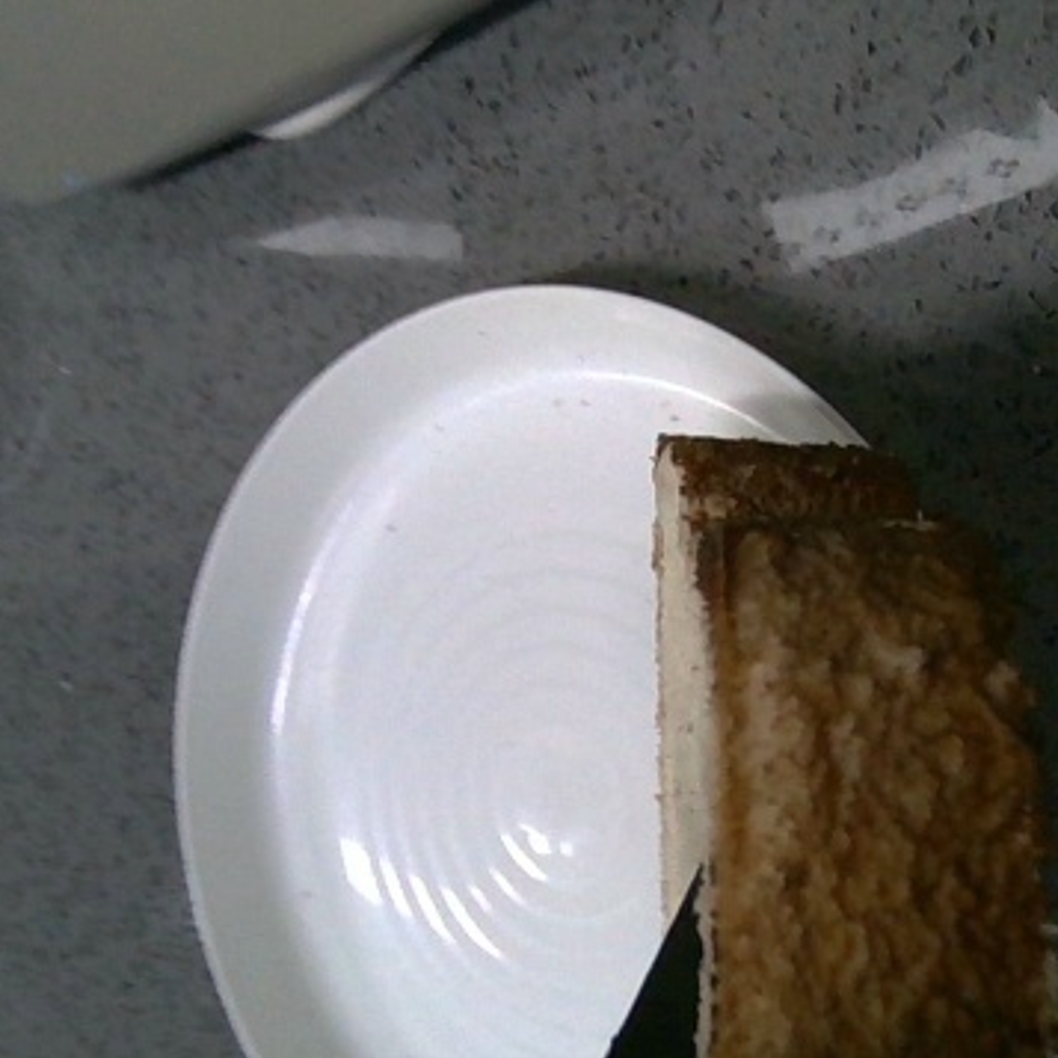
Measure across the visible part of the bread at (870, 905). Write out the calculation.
Physical span ≈ 1.8 cm
Edges: (699, 915), (1043, 895)
Span in pixels = √((1043 − 699)² + (915 − 895)²) = 345 px
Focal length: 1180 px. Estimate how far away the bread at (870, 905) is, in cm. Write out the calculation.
Depth = focal length × physical span / span in pixels = 1180 × 1.8 / 345 = 6.2 cm
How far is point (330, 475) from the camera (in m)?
0.238
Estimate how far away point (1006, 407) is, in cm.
17.5
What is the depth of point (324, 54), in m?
0.217
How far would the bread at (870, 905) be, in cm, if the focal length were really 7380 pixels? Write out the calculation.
Depth = focal length × physical span / span in pixels = 7380 × 1.8 / 345 = 38.5 cm
